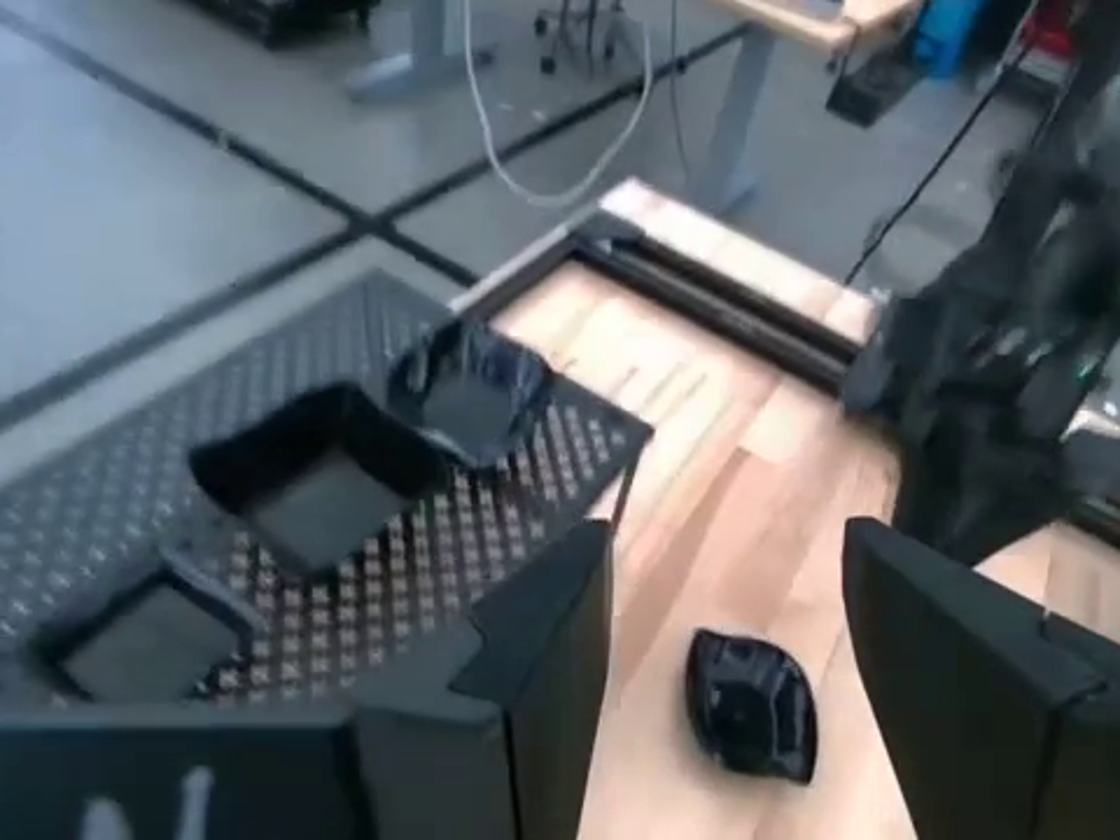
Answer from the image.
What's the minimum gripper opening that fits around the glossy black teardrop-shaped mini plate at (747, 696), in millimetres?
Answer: 80 mm.
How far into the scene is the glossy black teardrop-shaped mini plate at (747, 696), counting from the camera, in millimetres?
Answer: 459 mm.
